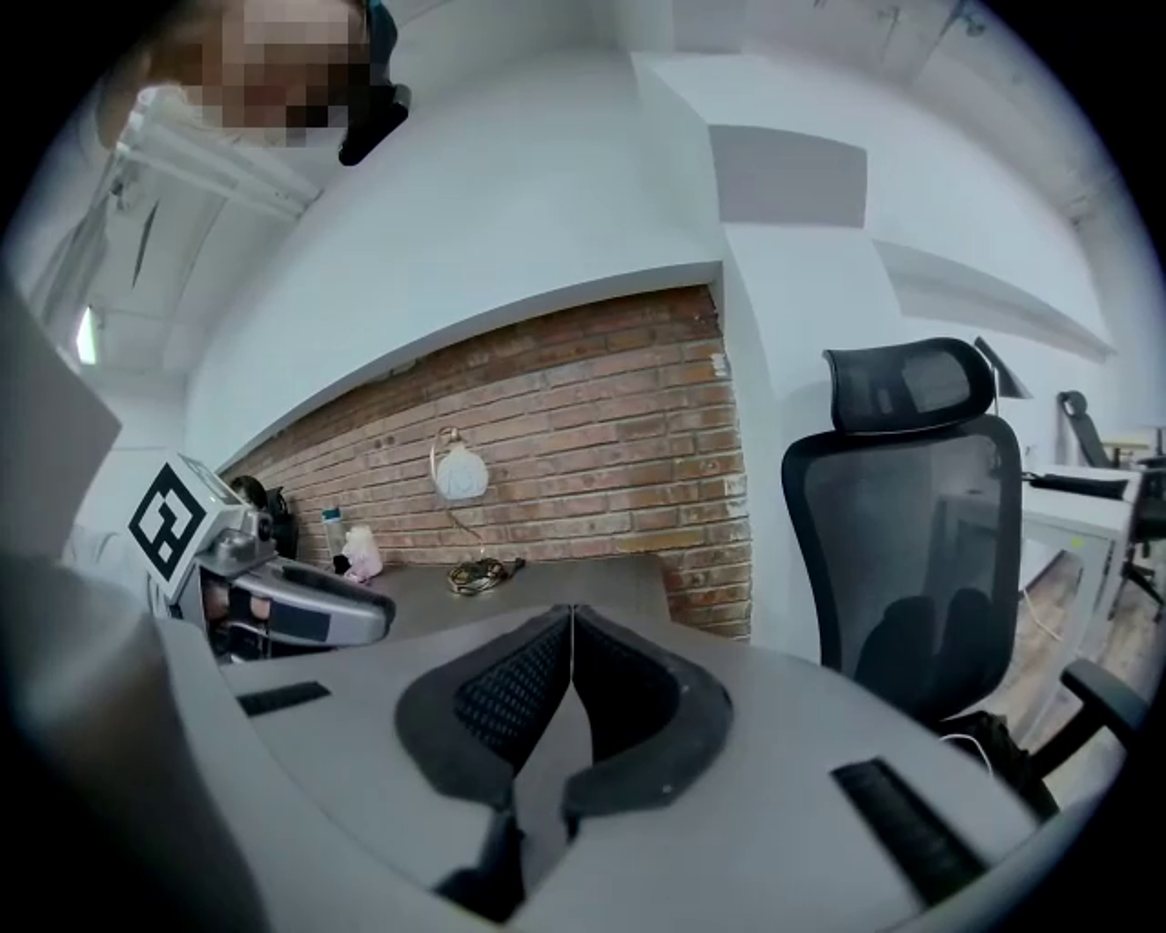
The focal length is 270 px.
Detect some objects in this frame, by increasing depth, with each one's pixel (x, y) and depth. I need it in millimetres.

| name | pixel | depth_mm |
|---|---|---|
| pink plush toy | [361, 551] | 717 |
| clear plastic bottle | [334, 529] | 832 |

